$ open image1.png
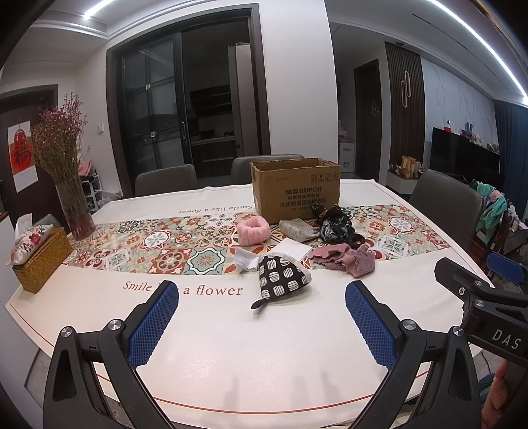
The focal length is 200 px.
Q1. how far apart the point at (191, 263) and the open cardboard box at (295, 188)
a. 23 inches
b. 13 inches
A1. b. 13 inches

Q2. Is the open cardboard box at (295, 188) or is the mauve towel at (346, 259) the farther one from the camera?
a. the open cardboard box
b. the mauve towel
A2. a. the open cardboard box

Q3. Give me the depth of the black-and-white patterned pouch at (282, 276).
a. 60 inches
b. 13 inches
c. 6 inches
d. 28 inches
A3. b. 13 inches

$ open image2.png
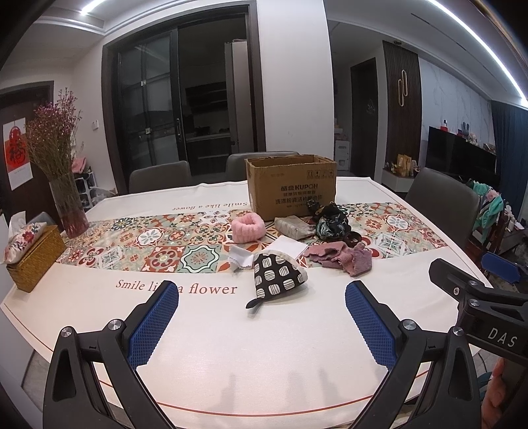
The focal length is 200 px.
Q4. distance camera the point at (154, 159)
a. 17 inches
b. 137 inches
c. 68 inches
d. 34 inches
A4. c. 68 inches

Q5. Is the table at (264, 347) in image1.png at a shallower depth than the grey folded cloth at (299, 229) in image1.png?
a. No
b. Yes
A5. b. Yes

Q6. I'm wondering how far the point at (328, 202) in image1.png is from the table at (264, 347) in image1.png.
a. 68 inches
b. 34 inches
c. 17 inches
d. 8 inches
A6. c. 17 inches

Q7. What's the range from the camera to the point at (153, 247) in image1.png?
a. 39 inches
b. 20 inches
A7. b. 20 inches

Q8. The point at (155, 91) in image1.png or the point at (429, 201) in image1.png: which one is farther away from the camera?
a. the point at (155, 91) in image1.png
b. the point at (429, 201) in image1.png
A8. a. the point at (155, 91) in image1.png

